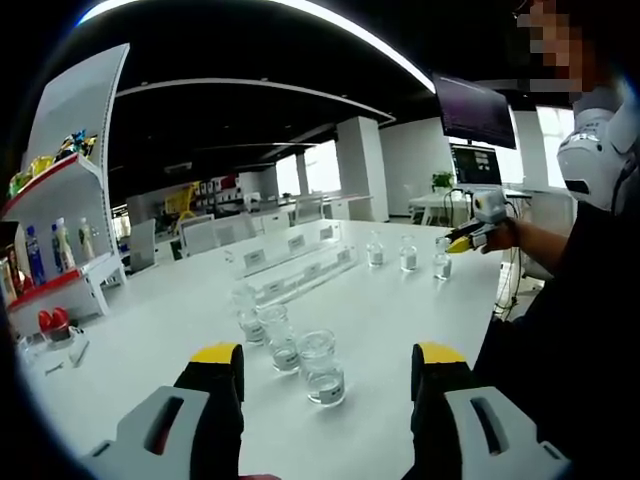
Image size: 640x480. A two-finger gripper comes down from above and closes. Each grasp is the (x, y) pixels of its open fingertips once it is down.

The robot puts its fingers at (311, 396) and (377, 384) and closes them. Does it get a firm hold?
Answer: No

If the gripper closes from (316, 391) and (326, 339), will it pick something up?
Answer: Yes

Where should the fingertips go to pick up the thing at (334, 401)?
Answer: [[290, 368], [348, 358]]

